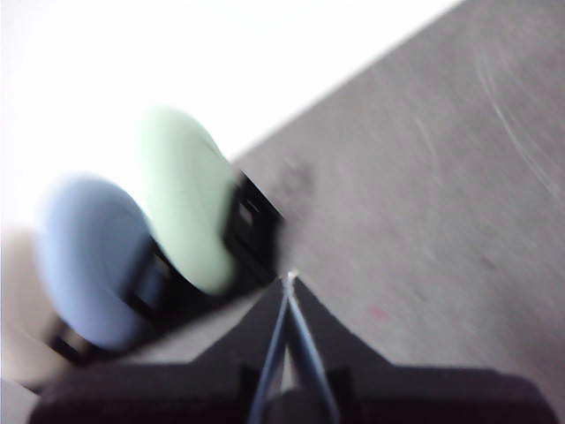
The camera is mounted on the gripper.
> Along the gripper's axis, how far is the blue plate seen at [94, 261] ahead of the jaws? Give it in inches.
Approx. 10.5 in.
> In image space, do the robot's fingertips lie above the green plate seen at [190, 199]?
No.
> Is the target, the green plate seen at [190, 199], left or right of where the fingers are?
Left.
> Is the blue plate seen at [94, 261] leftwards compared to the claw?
Yes.
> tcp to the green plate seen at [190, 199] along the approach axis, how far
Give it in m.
Approx. 0.226 m.
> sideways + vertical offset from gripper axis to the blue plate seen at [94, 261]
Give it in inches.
Left 8.2 in, down 5.3 in.
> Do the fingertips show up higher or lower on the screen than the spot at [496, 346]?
Higher.
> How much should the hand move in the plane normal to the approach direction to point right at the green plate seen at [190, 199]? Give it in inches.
Left 3.5 in, down 1.9 in.
